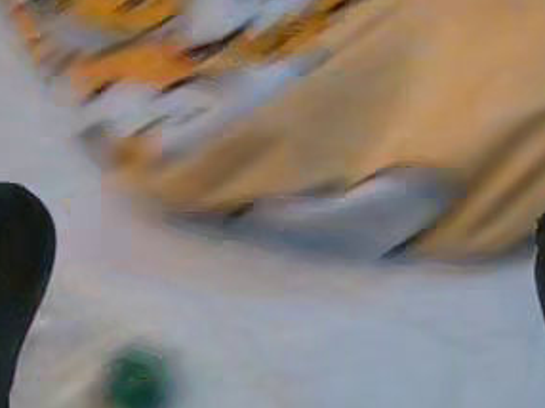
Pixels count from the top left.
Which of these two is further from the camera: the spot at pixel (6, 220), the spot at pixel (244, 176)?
the spot at pixel (244, 176)
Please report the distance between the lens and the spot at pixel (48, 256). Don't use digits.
ten centimetres
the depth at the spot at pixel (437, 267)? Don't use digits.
thirty-seven centimetres
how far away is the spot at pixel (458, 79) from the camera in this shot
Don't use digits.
thirty-seven centimetres
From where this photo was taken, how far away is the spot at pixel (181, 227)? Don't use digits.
forty-one centimetres
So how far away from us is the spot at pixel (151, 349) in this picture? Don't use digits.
thirty-five centimetres
